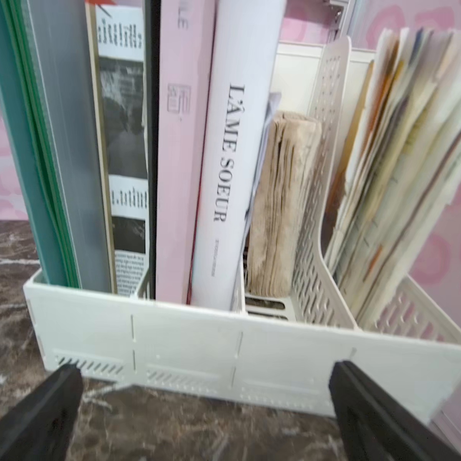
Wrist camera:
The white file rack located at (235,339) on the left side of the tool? no
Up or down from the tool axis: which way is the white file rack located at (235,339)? down
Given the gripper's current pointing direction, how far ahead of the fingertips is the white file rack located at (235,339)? about 74 millimetres
